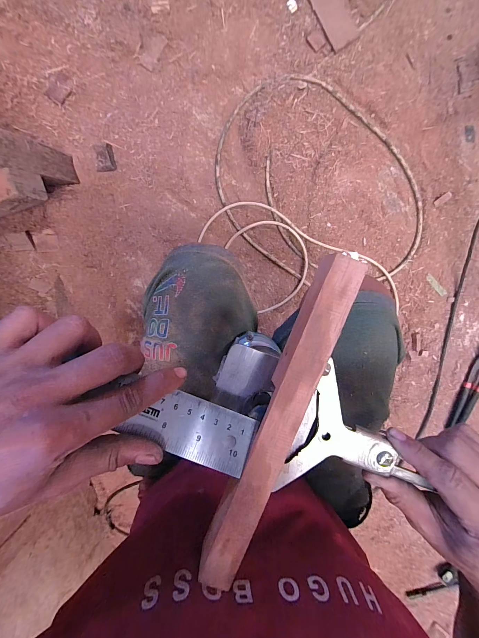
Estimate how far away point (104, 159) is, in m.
0.612
